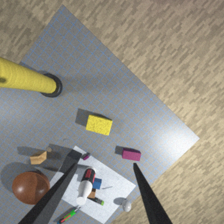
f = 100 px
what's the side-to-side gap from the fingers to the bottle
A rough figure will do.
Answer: For the bottle: 3 inches to the left.
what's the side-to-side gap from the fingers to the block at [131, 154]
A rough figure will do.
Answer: For the block at [131, 154]: 3 inches to the right.
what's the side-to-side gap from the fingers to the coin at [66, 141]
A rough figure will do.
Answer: For the coin at [66, 141]: 8 inches to the left.
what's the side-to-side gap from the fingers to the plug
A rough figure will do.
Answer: For the plug: 4 inches to the left.
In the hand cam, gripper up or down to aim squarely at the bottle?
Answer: That's a move down.
